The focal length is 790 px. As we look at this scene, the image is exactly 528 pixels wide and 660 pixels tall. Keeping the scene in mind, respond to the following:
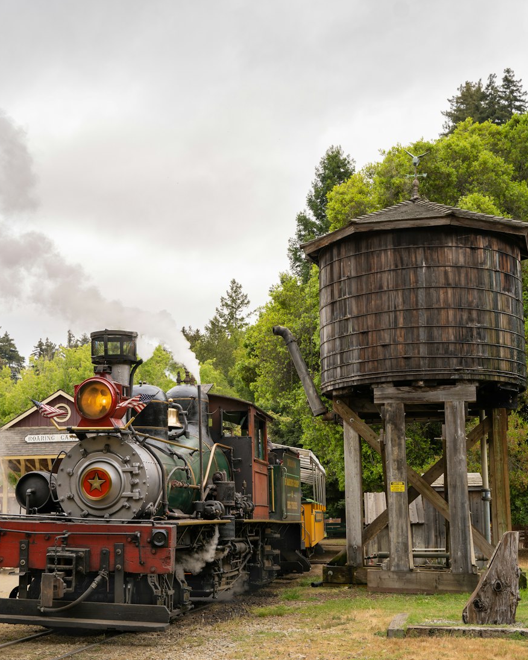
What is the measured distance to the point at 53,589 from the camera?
28.2 ft

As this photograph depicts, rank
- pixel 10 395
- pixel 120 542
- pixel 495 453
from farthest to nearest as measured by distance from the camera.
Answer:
pixel 10 395 > pixel 495 453 > pixel 120 542

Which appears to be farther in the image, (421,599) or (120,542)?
(421,599)

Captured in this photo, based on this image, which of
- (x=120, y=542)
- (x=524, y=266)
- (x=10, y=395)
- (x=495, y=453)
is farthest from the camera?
(x=10, y=395)

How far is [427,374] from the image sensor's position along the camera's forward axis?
512 inches

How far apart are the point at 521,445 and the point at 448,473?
32.9 feet

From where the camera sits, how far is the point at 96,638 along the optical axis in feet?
30.4

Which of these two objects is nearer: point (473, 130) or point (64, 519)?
point (64, 519)

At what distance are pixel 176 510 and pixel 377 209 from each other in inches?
663

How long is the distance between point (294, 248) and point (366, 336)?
3967 cm

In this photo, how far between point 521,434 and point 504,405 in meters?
8.59

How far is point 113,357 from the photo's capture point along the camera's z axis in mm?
10267

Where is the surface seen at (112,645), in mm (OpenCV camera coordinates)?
(-1685, 3509, 8795)

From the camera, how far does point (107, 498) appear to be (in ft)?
31.5

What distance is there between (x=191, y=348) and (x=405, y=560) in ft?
196

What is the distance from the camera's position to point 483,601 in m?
9.15

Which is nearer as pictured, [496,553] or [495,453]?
[496,553]

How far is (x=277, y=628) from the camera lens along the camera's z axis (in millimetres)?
9840

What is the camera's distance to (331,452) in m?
25.6

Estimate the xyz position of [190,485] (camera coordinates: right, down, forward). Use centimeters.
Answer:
(-102, 215, 1090)

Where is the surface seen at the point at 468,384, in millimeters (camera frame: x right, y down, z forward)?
(3386, 899, 13116)

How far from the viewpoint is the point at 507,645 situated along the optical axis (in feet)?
26.3

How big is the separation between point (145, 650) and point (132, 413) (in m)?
2.99
